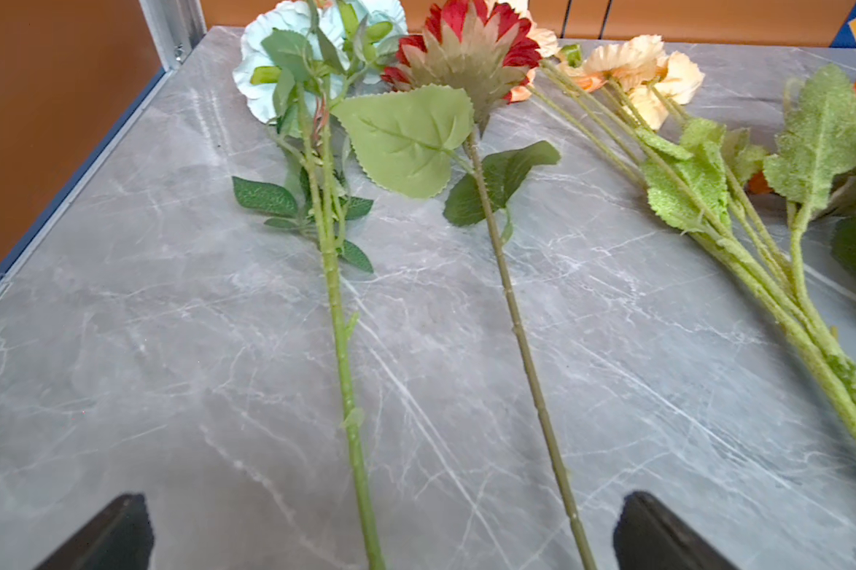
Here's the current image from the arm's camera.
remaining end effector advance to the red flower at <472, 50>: 239 mm
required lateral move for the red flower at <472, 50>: right
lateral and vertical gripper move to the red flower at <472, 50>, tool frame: right: 49 mm; up: 52 mm
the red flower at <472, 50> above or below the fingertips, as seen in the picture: above
